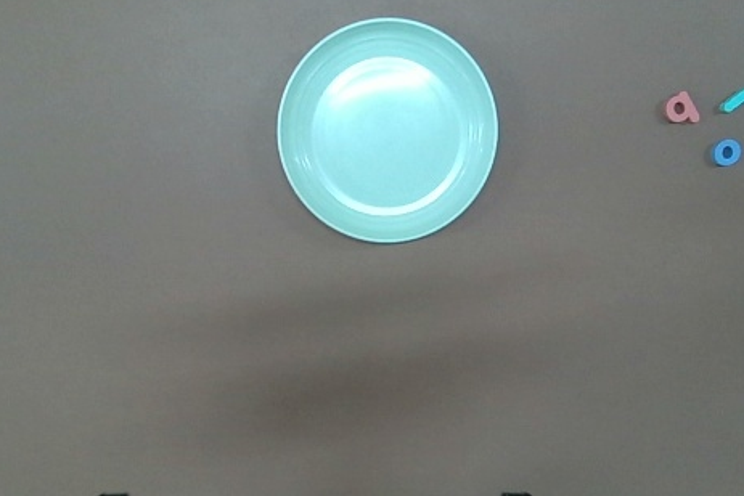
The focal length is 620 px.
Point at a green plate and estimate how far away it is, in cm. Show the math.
Pixel: (386, 119)
Edges: (388, 18), (388, 241)
Size in the image = 241 - 18 = 223 px
Actual size ≈ 19.8 cm
Depth = focal length * actual size / size in the image = 620 * 19.8 / 223 = 55.0 cm
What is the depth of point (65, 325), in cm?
61.6
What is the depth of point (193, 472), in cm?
65.1
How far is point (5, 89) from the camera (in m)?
0.57
